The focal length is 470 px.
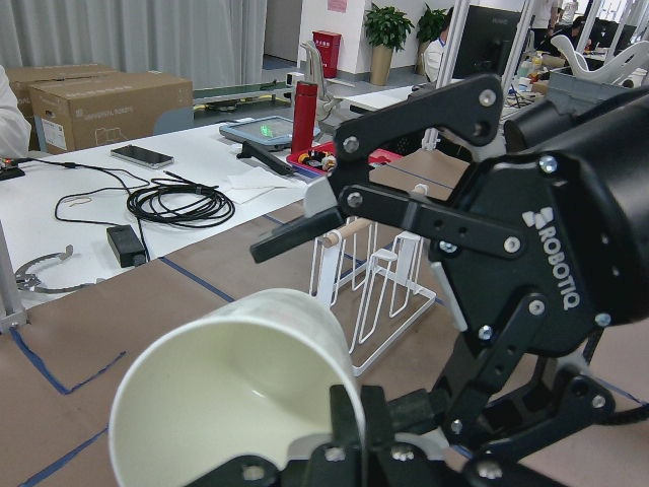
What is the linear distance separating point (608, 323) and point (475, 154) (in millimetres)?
76

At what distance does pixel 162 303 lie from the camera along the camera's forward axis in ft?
2.169

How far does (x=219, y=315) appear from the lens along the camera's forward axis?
0.156m

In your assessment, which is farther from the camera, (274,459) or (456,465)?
(456,465)

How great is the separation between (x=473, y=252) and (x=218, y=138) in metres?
1.448

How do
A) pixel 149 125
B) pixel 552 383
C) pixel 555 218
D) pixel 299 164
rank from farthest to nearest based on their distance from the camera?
1. pixel 149 125
2. pixel 299 164
3. pixel 552 383
4. pixel 555 218

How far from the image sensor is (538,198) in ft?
0.528

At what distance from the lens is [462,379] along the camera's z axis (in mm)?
180

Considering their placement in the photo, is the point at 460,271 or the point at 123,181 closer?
the point at 460,271

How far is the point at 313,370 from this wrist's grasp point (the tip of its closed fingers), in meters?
0.051

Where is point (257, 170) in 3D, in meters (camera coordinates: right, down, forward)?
(-0.202, -0.203, 1.323)

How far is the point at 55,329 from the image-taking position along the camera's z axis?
0.590 metres

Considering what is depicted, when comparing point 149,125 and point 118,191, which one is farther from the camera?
point 149,125

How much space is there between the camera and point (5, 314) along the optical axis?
1.839ft

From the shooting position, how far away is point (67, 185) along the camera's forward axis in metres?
1.098

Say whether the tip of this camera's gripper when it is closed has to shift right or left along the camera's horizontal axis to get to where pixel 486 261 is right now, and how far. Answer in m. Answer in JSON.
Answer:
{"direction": "right", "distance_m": 0.044}

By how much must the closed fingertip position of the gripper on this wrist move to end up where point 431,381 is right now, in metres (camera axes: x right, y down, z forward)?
(0.119, 0.118, 0.436)

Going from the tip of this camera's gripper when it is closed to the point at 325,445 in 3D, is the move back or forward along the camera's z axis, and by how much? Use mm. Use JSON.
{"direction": "back", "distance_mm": 45}

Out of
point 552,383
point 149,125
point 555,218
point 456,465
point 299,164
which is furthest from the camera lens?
point 149,125

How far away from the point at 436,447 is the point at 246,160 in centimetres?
128.0

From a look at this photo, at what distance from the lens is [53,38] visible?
3.103m

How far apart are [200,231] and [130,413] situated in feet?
2.832

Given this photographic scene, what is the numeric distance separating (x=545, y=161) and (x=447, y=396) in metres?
0.097

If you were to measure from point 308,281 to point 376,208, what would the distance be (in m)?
0.596

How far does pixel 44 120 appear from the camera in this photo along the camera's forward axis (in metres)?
2.683

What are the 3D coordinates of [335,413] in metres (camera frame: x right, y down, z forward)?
(0.002, 0.050, 0.138)

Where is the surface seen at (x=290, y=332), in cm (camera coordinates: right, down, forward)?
(-1.2, 2.8, 14.7)
